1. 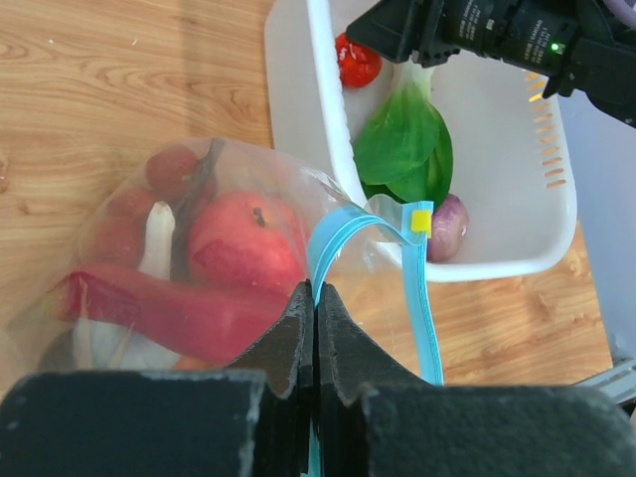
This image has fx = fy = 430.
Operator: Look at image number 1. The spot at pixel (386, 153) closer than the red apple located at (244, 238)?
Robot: no
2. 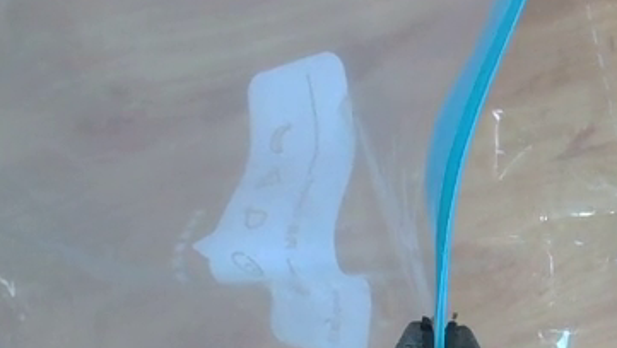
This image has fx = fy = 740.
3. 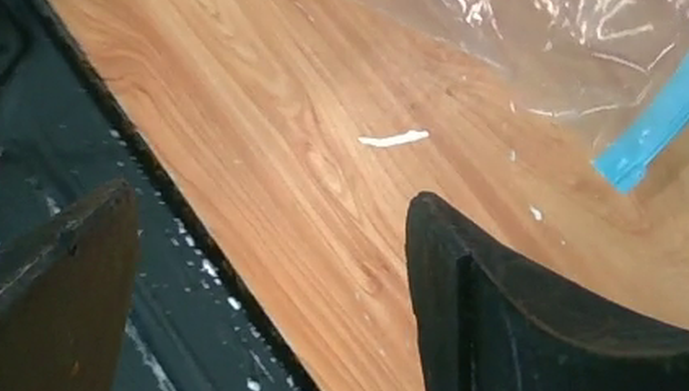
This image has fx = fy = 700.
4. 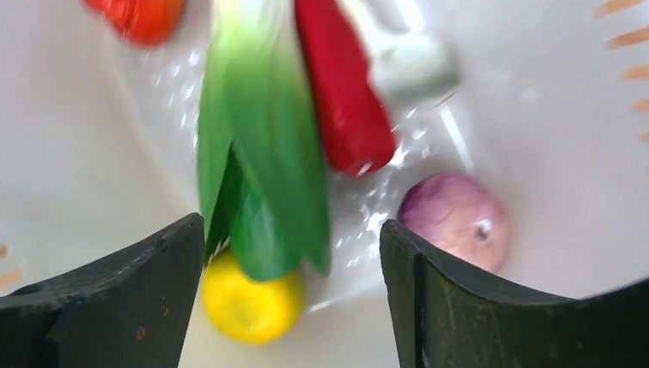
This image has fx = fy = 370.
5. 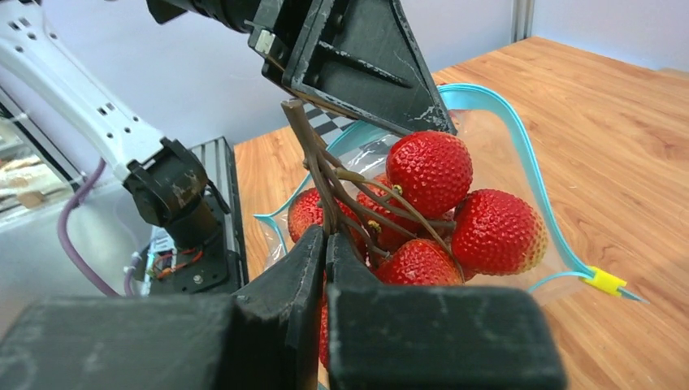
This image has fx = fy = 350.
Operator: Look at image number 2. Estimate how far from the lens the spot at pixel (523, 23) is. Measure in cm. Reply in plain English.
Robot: Relative to the camera, the spot at pixel (523, 23) sits at a depth of 31.8 cm.
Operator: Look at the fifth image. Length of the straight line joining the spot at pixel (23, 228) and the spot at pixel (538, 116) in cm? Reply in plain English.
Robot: Straight-line distance, the spot at pixel (23, 228) to the spot at pixel (538, 116): 94.9 cm.
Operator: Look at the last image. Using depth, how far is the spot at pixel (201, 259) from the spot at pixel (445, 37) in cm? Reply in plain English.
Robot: The direct distance between the spot at pixel (201, 259) and the spot at pixel (445, 37) works out to 67.6 cm.
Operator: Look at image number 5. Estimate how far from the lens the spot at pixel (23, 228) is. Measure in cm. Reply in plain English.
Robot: The spot at pixel (23, 228) lies at roughly 66.5 cm from the camera.
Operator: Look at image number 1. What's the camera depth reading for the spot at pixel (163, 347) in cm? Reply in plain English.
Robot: The scene depth at the spot at pixel (163, 347) is 22.4 cm.
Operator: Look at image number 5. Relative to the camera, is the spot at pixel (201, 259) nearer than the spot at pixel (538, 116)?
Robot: yes
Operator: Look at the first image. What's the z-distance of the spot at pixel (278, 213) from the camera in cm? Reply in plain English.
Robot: In camera coordinates, the spot at pixel (278, 213) has a depth of 26.4 cm.
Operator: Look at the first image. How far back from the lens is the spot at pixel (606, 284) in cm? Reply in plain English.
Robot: The camera's distance to the spot at pixel (606, 284) comes out to 74.4 cm.
